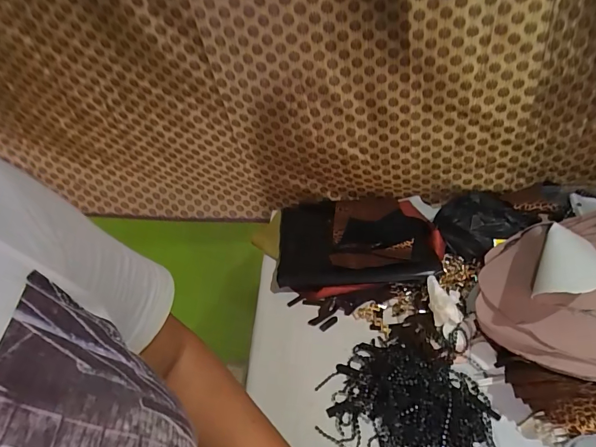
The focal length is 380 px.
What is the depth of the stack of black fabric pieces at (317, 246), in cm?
65.4
